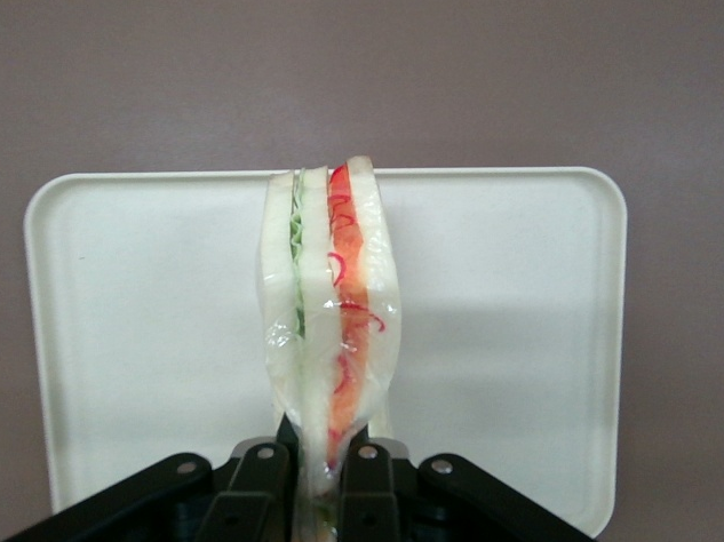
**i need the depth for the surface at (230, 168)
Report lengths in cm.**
Depth: 28 cm.

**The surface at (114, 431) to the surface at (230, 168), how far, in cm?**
The distance is about 19 cm.

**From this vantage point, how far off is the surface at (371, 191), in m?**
That's 0.19 m.

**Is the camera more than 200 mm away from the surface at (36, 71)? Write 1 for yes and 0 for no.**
1

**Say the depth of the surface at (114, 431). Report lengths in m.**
Maybe 0.29 m.

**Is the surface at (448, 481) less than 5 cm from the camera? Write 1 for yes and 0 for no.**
0

